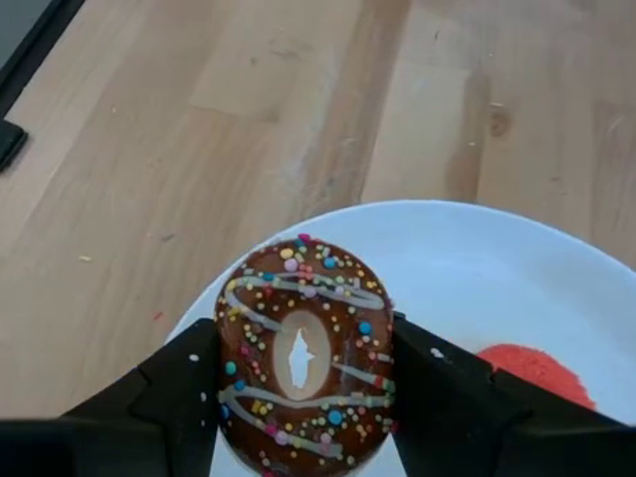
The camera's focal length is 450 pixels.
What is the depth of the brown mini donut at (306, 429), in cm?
9.0
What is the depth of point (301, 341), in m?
0.09
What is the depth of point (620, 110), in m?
0.20
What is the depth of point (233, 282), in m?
0.10
